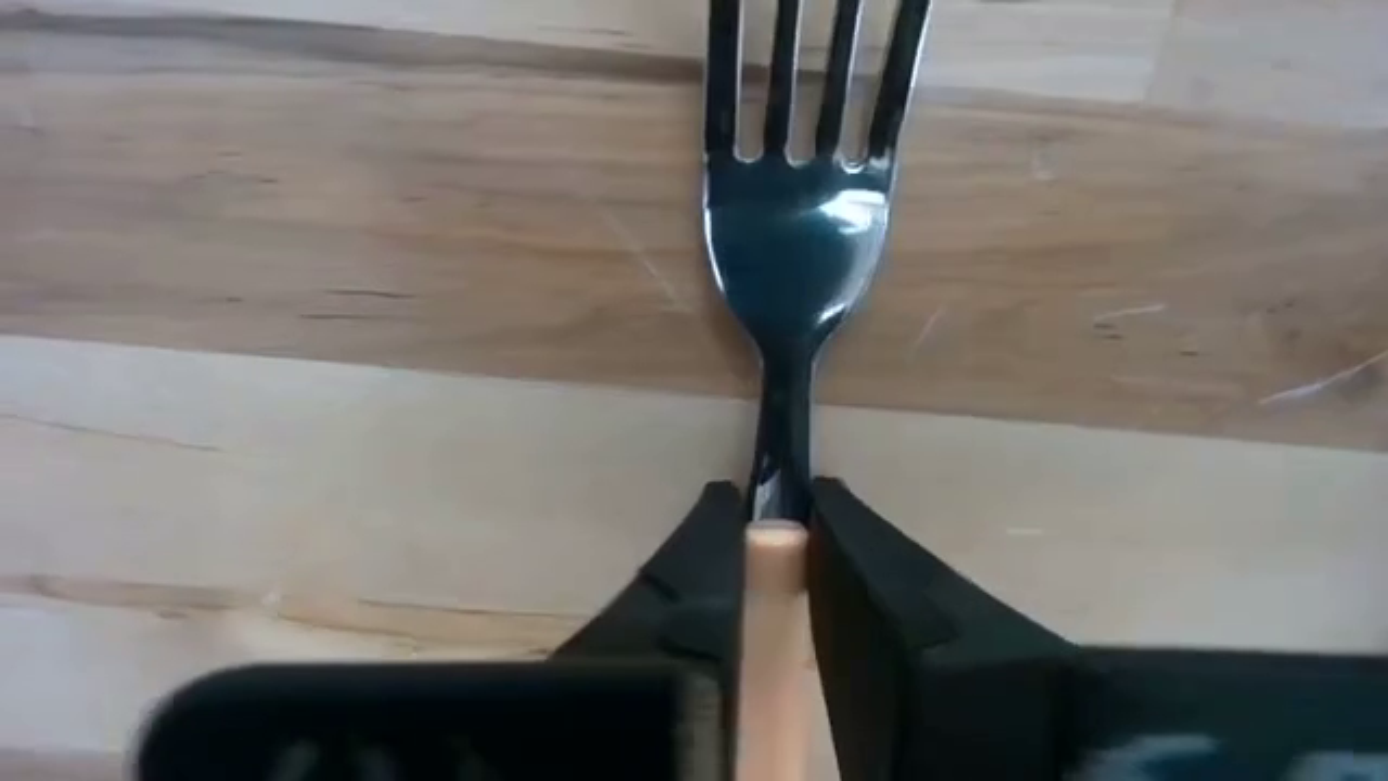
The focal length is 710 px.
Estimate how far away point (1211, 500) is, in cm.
10.7
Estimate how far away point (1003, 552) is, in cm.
11.1
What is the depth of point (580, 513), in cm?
10.7
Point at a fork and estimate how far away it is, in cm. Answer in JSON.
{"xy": [797, 213], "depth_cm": 8.3}
